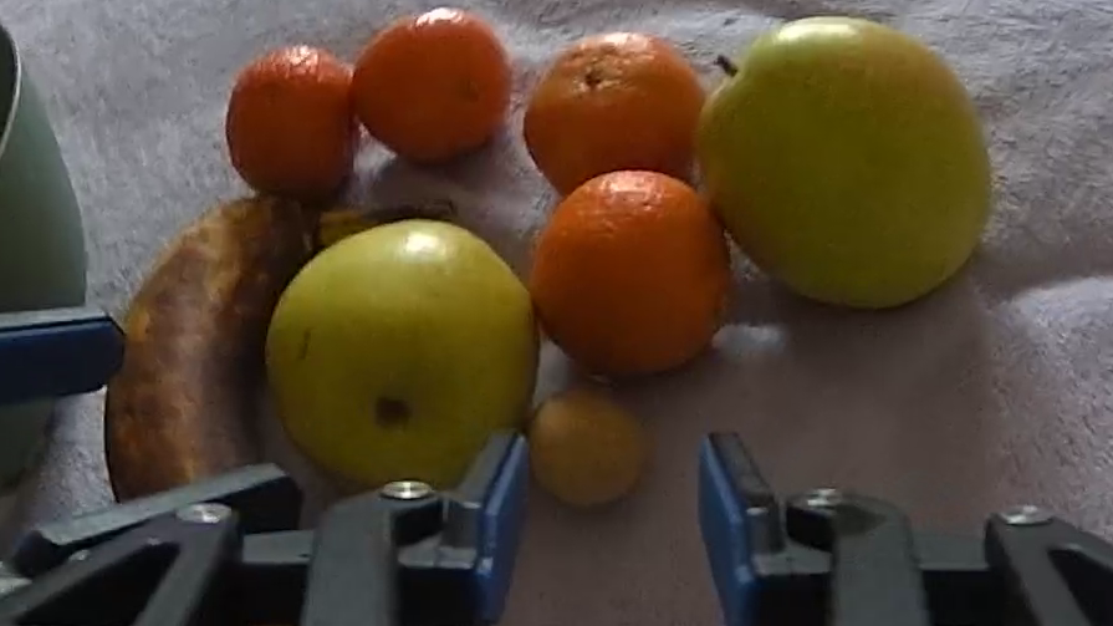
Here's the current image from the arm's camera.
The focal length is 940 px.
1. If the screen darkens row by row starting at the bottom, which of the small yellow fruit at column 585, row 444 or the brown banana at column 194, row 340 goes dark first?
the small yellow fruit
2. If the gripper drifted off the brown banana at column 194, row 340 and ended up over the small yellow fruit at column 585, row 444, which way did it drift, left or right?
right
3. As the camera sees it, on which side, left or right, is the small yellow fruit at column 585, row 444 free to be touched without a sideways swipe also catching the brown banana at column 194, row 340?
right
